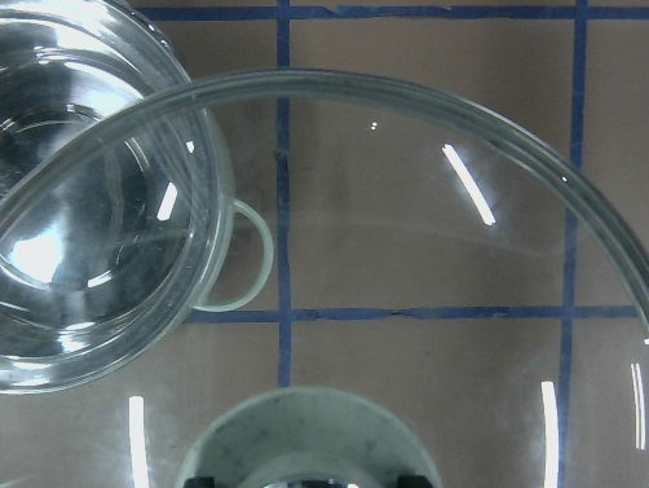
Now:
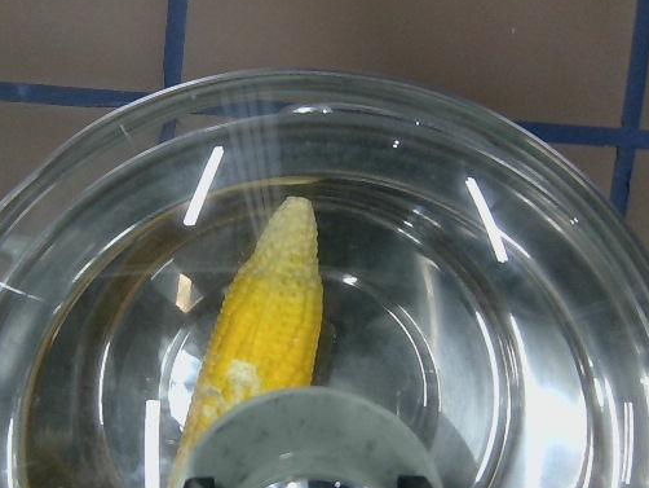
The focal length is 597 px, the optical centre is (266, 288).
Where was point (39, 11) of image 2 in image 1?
out of view
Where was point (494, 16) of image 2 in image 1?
out of view
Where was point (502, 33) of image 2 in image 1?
out of view
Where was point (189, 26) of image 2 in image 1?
out of view
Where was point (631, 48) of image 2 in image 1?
out of view
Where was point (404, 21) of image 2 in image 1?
out of view
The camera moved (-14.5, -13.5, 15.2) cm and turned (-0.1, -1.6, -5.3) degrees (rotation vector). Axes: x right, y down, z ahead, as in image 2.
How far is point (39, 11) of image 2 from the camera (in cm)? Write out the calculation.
Same point in image 1: out of view, so can't triangulate
Estimated depth ≈ 30.8 cm
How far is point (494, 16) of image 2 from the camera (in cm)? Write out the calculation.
Same point in image 1: out of view, so can't triangulate
Estimated depth ≈ 30.5 cm
